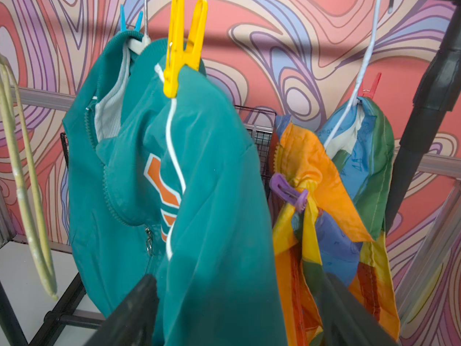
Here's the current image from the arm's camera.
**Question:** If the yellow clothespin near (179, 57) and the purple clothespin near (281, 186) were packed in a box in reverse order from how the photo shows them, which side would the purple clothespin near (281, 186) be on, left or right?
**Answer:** left

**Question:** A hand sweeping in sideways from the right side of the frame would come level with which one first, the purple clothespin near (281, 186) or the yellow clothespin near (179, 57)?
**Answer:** the purple clothespin

